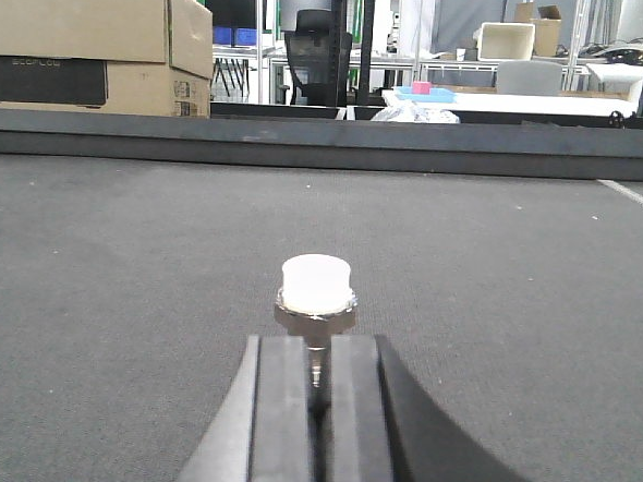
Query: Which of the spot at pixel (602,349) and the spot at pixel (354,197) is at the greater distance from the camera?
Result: The spot at pixel (354,197)
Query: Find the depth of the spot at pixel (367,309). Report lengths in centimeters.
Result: 47.9 cm
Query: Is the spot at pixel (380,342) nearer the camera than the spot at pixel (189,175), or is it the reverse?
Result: The spot at pixel (380,342)
